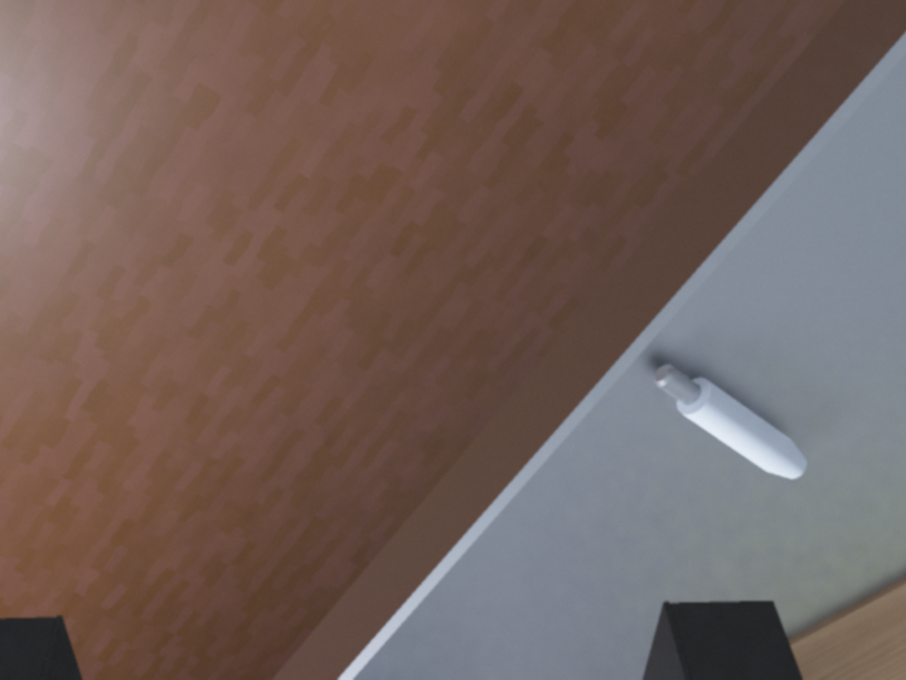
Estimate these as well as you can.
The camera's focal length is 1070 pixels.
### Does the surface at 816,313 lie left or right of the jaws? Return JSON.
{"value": "right"}

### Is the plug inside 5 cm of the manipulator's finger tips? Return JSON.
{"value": false}

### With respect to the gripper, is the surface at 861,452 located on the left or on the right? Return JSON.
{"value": "right"}

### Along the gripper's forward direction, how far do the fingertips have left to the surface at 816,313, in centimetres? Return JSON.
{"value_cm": 10.9}

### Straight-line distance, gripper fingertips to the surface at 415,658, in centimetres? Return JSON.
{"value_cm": 14.9}

